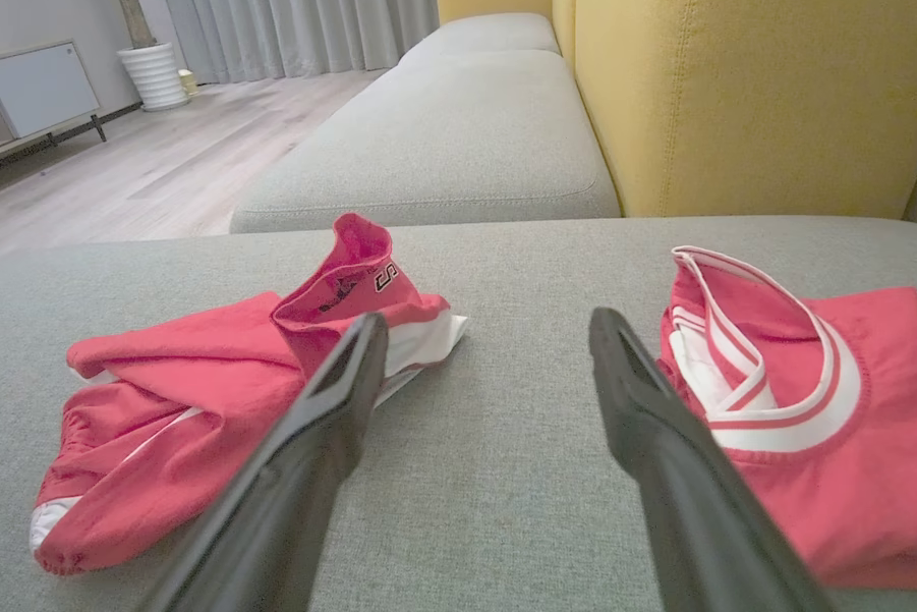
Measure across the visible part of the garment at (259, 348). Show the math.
Physical size ≈ 20.2 cm
Endpoints: (38, 494), (393, 261)
Size in pixels = √((393 − 38)² + (494 − 261)²) = 425 px
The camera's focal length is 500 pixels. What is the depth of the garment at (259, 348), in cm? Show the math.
Depth = focal length × physical size ÷ size in pixels = 500 × 20.2 ÷ 425 = 23.8 cm
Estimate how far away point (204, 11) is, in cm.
357.3
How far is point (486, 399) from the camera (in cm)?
28.7
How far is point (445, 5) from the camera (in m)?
2.669
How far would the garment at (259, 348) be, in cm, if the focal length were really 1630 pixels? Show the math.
Depth = focal length × physical size ÷ size in pixels = 1630 × 20.2 ÷ 425 = 77.5 cm
